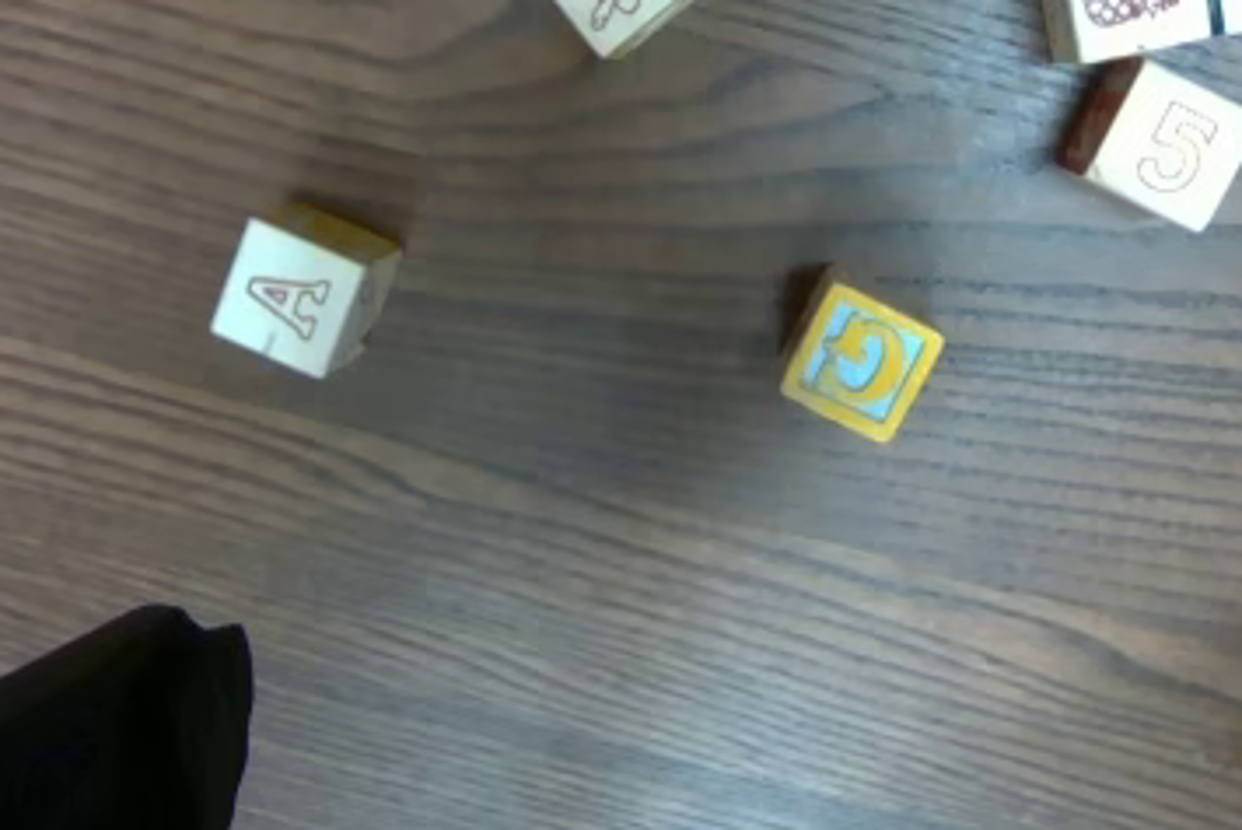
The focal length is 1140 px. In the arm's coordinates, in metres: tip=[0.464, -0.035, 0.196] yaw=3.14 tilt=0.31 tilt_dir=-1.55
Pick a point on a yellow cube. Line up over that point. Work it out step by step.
Yellow cube: pixel (869, 348)
Going straight down, the gripper lands at: (770, 292)
Error right in the picture: about 0.023 m
Error up in the picture: about -0.008 m
Picture right, in the arm's axes = (cos(yaw), sin(yaw)) = (cos(3.14), sin(3.14)) = (-1.000, 0.002)
Picture up, in the arm's axes = (-sin(yaw), cos(yaw)) = (-0.002, -1.000)
Move = error right * picture right + error up * picture up = 0.023 * (-1.000, 0.002) + (-0.008) * (-0.002, -1.000) = (-0.023, 0.008) m
New position = tip + move = (0.464, -0.035) + (-0.023, 0.008) = (0.441, -0.027) m
Length of the move = sqrt((-0.023)^2 + 0.008^2) = 0.024 m
Lined up before moving (within 0.02 m)? 0.024 >= 0.02, so no
